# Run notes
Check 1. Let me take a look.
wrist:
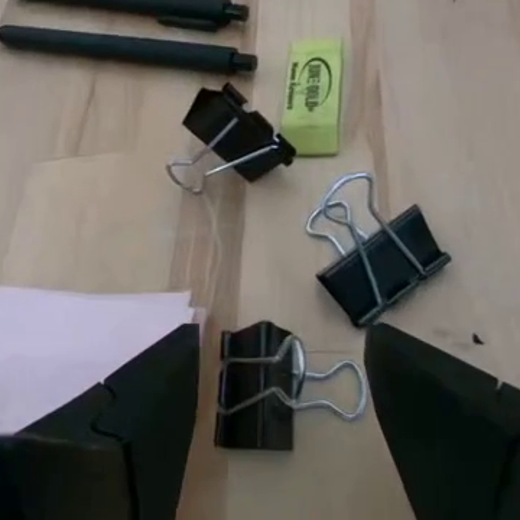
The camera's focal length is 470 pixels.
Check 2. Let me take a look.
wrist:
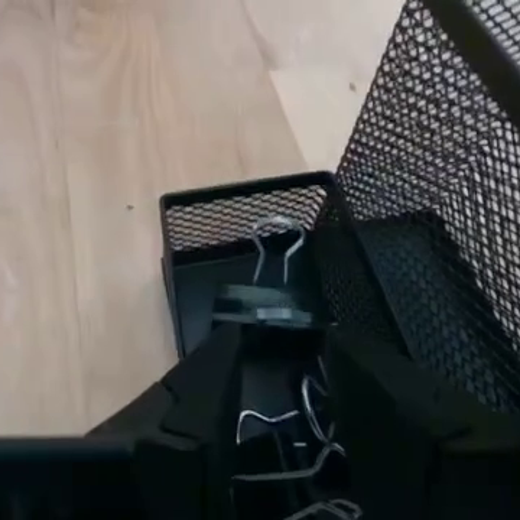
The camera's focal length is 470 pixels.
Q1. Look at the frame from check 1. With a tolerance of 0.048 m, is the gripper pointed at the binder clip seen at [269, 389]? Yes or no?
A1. Yes.

